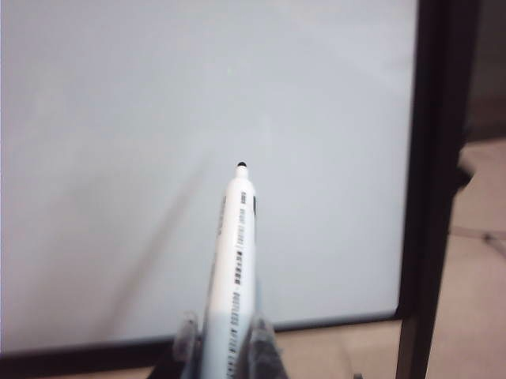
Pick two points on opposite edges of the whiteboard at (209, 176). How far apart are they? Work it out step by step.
Real size ≈ 34.8 cm
Endpoints: (5, 176), (406, 176)
Size in pixels = 406 - 5 = 401 px
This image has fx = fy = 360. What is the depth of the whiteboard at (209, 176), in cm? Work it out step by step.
Depth = focal length · real size / size in pixels = 360 · 34.8 / 401 = 31.2 cm
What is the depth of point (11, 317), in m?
0.394
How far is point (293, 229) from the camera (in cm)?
34.4
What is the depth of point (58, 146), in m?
0.298
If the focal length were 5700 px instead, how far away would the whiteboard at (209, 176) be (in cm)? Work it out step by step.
Depth = focal length · real size / size in pixels = 5700 · 34.8 / 401 = 494.7 cm
